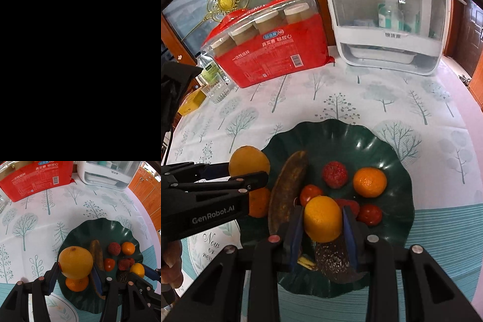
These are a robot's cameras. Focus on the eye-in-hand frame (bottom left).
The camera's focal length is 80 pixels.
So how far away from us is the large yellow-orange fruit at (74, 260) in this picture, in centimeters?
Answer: 9.2 cm
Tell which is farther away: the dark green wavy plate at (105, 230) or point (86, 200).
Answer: point (86, 200)
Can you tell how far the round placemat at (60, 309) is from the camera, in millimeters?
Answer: 129 mm
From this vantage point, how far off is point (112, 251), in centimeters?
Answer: 16.3 cm
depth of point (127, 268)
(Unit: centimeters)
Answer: 15.1 cm
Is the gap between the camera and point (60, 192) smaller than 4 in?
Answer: no
